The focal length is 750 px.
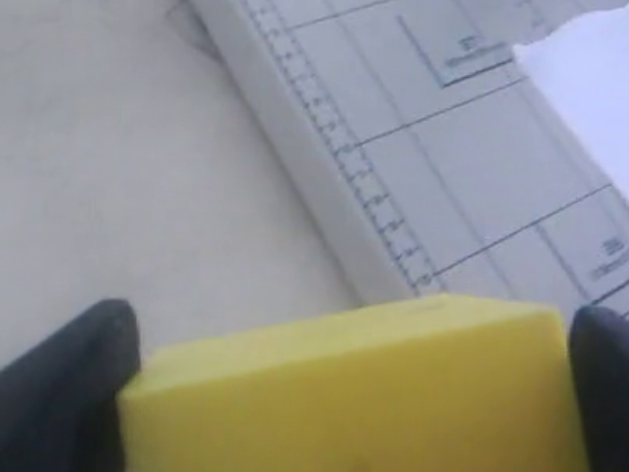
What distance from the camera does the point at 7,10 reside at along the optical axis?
290 mm

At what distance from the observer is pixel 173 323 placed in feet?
0.829

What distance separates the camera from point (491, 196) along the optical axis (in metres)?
0.251

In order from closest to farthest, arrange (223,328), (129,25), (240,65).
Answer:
(223,328) → (240,65) → (129,25)

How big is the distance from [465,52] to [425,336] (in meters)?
0.198

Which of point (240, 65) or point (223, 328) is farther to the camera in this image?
point (240, 65)

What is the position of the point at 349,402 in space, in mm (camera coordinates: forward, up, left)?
(98, -21, -4)

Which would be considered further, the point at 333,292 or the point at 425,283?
the point at 333,292

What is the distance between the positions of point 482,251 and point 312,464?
158 mm

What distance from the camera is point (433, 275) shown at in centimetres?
23.5

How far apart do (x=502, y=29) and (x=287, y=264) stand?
123mm

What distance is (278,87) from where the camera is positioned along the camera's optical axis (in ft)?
0.842

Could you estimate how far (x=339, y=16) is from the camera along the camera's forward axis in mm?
272

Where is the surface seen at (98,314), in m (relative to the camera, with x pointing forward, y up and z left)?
(0.115, -0.011, 0.032)

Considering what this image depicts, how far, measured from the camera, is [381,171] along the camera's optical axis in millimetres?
248

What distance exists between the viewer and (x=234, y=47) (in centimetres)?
27.6

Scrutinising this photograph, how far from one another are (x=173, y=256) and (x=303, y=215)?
4.9 centimetres

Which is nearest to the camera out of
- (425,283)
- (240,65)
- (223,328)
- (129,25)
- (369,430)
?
(369,430)

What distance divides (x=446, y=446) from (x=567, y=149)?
0.191 metres

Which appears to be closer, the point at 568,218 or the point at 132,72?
the point at 568,218

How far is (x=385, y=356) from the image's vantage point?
0.100 metres

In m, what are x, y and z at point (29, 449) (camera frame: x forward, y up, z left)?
(0.084, -0.022, 0.030)

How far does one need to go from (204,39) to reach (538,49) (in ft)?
0.431
